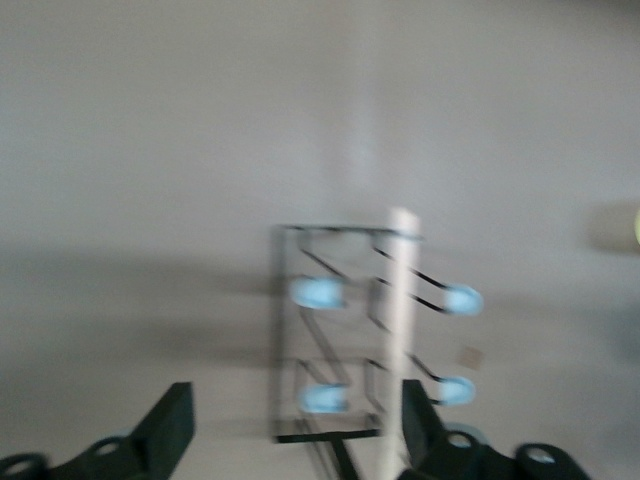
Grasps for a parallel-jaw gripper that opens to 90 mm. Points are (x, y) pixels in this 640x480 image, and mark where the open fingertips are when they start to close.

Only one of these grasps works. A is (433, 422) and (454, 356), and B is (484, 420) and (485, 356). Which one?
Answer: A

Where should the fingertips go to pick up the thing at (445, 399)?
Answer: [[436, 411], [451, 366]]

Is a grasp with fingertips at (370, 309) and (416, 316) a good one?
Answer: Yes

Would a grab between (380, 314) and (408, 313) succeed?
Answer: Yes

